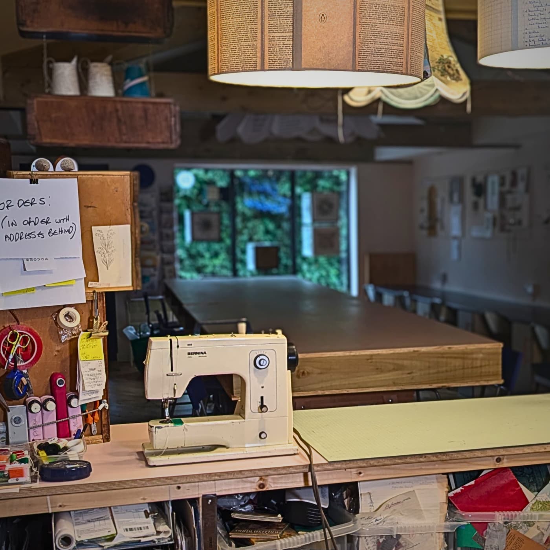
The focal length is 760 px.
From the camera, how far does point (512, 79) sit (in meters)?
5.69

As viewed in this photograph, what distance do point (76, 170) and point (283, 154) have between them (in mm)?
6767

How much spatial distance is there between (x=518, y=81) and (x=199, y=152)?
3679 millimetres

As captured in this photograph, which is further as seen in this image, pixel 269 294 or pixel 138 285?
pixel 269 294

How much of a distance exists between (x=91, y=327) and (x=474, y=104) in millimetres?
4340

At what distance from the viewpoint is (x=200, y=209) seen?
29.8ft

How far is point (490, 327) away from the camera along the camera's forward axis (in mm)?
6555

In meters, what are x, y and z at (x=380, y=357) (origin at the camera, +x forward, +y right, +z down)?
(2.69, 0.37, 0.29)

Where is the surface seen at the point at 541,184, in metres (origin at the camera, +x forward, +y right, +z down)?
(6.86, 2.39, -0.81)

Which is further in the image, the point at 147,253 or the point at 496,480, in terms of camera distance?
the point at 147,253

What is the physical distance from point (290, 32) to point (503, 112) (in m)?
4.38

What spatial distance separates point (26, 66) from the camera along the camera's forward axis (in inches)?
172

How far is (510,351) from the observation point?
3789 millimetres

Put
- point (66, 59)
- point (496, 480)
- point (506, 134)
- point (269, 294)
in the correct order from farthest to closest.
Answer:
point (506, 134), point (269, 294), point (66, 59), point (496, 480)

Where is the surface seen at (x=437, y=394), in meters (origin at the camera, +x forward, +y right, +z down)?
(2.81, 0.60, 0.44)

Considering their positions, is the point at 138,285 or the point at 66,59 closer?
the point at 138,285

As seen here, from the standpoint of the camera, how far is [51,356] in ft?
6.62

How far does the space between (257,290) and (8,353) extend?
2965 millimetres

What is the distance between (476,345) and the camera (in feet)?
9.04

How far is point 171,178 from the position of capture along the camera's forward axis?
8156 mm

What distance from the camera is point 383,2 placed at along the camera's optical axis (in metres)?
1.73

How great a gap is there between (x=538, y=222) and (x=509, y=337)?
127 centimetres

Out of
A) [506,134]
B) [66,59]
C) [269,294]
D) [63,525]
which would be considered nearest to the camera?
[63,525]
